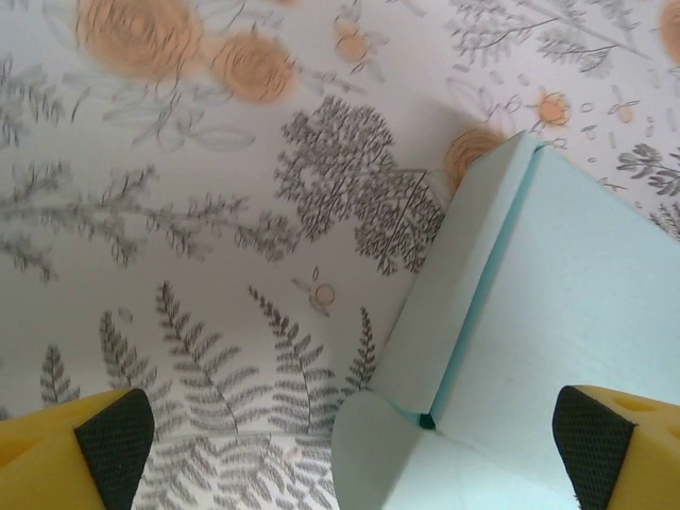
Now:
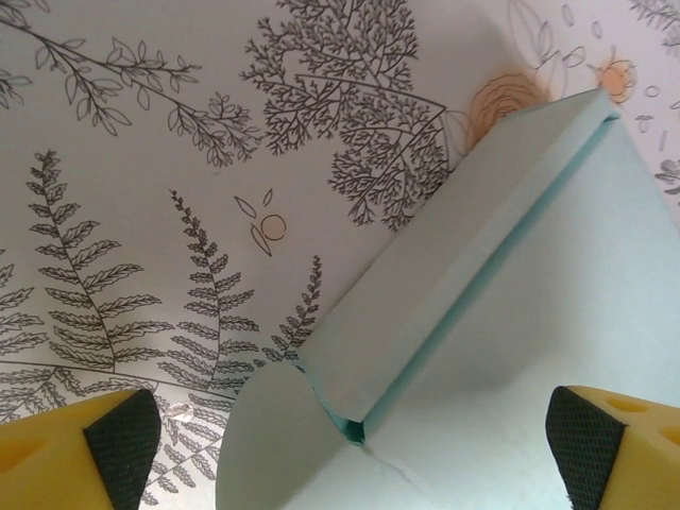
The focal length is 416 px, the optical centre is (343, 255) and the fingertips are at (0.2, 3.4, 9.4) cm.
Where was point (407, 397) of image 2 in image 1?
[456, 385]
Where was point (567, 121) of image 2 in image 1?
[507, 163]
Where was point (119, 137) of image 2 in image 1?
[206, 261]
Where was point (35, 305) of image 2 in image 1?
[175, 393]
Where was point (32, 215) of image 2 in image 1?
[162, 329]
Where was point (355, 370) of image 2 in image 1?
[413, 376]
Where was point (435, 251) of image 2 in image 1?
[446, 276]
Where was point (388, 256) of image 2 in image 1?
[415, 292]
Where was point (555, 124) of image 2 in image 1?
[499, 167]
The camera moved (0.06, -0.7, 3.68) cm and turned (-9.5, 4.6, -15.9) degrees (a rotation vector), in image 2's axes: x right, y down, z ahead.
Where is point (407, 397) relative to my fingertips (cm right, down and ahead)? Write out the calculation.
Same point in image 1: (456, 385)
Lens distortion: small
Corrected for the turn = (456, 385) rotated by (9.5, -4.6, 15.9) degrees = (389, 332)
Parallax in y = 332 − 397 = -65 px
Pixels from centre = 332 − 255 = 77 px
Depth = (focal length × move down − pixels from centre × move ahead) / parallax = (416 × (-0.7) − 77 × 3.68) / (-65) = (-291.2 − 283.36) / (-65) = -574.56 / (-65) = 8.8 cm
Right of the camera = (x − centre x) × depth / focal length = (407 − 343) × 8.8 / 416 = 1.4 cm
Down from the camera = (y − centre y) × depth / focal length = (397 − 255) × 8.8 / 416 = 3.0 cm
From the fingertips = (right, down, depth) − fingertips = (1.4, 3.0, 8.8) − (0.2, 3.4, 9.4) = (1.2, -0.4, -0.6) cm
Would the fingertips close on that exact spot? yes
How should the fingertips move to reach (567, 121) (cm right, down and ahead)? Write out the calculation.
Same point in image 1: (507, 163)
Lens distortion: small
Corrected for the turn = (507, 163) rotated by (9.5, -4.6, 15.9) degrees = (504, 138)
Parallax in x = 504 − 567 = -63 px
Pixels from centre = 504 − 343 = 161 px
Depth = (focal length × move right − pixels from centre × move ahead) / parallax = (416 × 0.06 − 161 × 3.68) / (-63) = (24.96 − 592.48) / (-63) = -567.52 / (-63) = 9.0 cm
Right of the camera = (x − centre x) × depth / focal length = (567 − 343) × 9.0 / 416 = 4.8 cm
Down from the camera = (y − centre y) × depth / focal length = (121 − 255) × 9.0 / 416 = -2.9 cm
From the fingertips = (right, down, depth) − fingertips = (4.8, -2.9, 9.0) − (0.2, 3.4, 9.4) = (4.6, -6.3, -0.4) cm
Would the fingertips close on that exact spot? no
